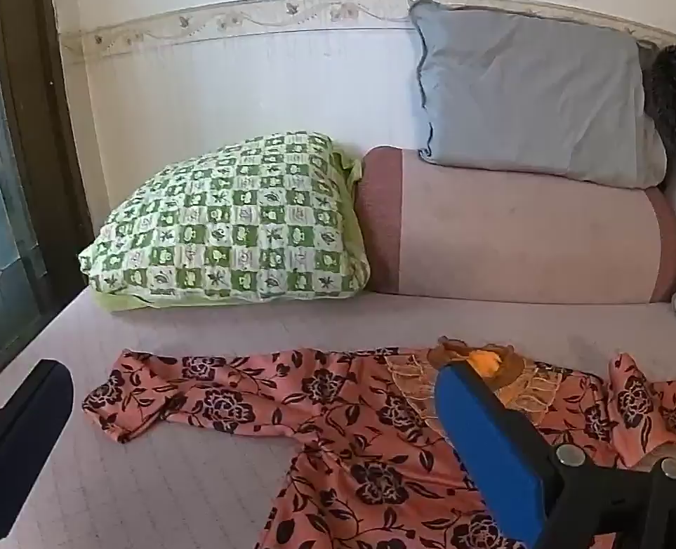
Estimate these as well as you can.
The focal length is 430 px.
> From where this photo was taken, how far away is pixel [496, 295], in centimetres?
85.6 centimetres.
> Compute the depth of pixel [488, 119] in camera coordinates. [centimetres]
87.1 centimetres.
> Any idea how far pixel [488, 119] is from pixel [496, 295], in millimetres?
378 millimetres.
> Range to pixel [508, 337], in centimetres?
74.7 centimetres.
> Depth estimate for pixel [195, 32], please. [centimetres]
97.5 centimetres.
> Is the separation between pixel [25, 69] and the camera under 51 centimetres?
No.
